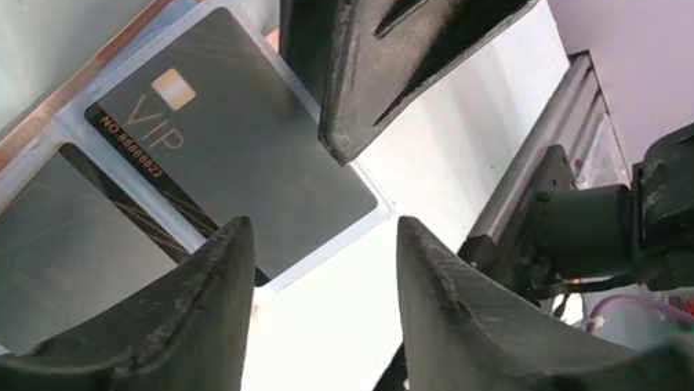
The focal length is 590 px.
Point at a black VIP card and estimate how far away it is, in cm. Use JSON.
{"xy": [72, 248], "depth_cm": 16.4}
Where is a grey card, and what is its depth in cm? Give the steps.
Pixel: (203, 119)
Edge pixels: (153, 57), (307, 254)
Apparent size = sqrt((307 - 153)^2 + (254 - 57)^2) = 250 px
Actual size: about 8.0 cm
Distance = focal length * actual size / apparent size = 590 * 8.0 / 250 = 18.9 cm
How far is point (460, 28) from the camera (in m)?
0.183
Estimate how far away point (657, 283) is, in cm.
36.5
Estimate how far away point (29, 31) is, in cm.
17.7
